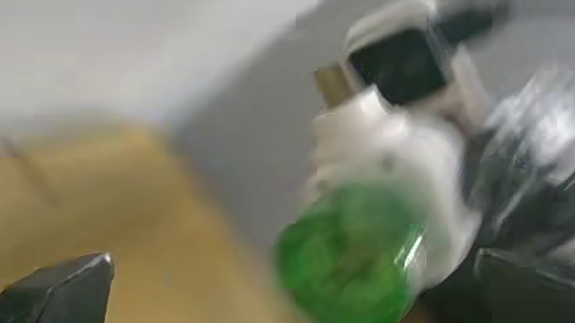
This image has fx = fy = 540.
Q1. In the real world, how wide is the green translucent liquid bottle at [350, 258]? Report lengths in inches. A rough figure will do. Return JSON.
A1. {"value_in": 2}

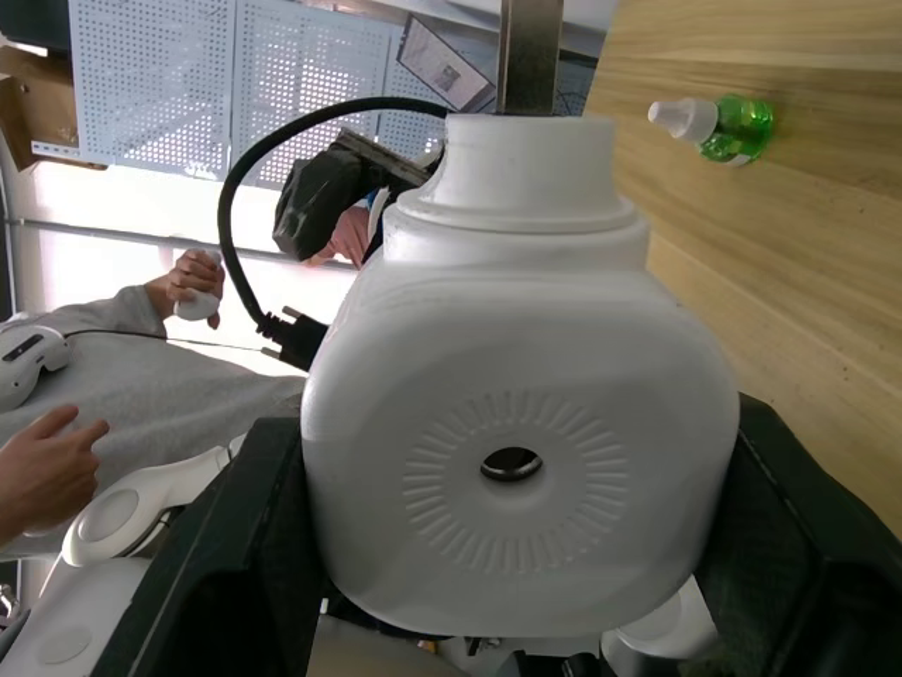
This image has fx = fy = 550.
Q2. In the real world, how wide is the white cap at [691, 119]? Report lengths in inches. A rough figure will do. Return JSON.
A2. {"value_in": 1}

